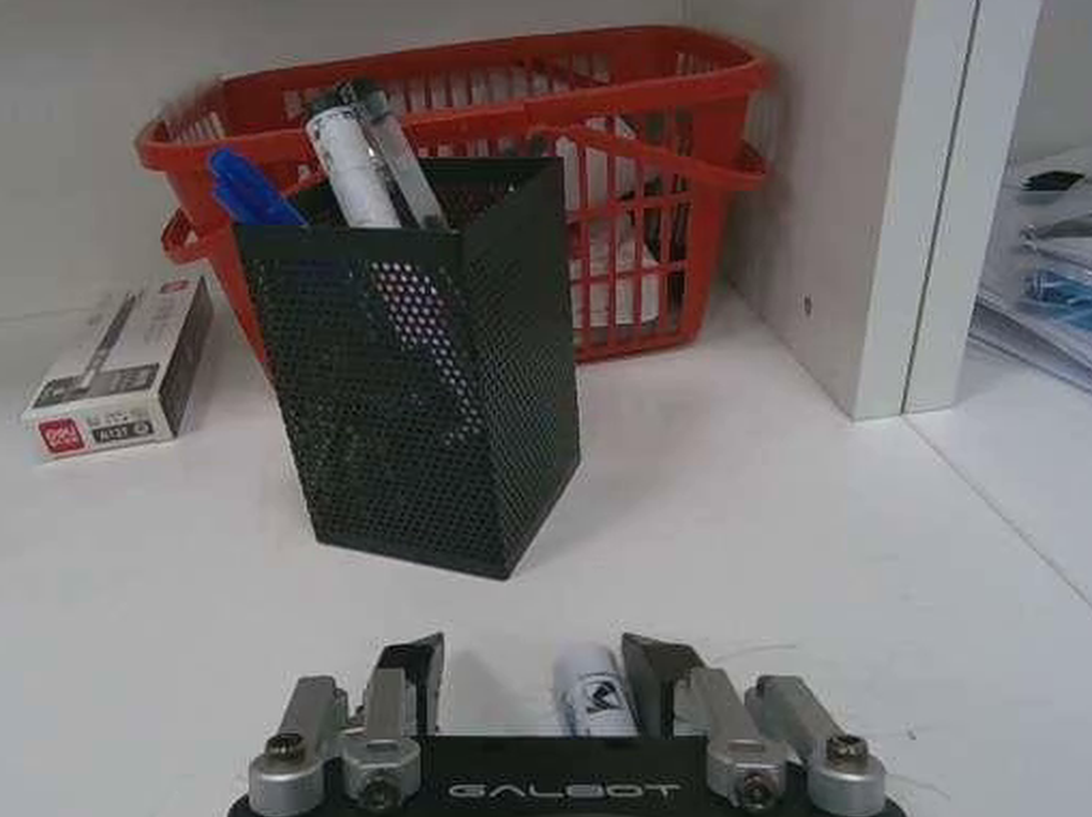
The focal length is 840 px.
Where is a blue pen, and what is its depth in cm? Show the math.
Location: (256, 185)
Endpoints: (229, 215), (268, 178)
Size in pixels = sqrt((268 - 229)^2 + (215 - 178)^2) = 54 px
Actual size: about 1.4 cm
Distance from the camera = focal length * actual size / size in pixels = 840 * 1.4 / 54 = 21.8 cm
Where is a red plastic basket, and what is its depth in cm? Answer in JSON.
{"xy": [642, 155], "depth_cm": 30.2}
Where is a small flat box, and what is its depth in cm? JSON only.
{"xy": [119, 361], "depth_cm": 37.6}
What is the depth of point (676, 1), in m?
0.44
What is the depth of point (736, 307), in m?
0.41
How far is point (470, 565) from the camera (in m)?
0.26
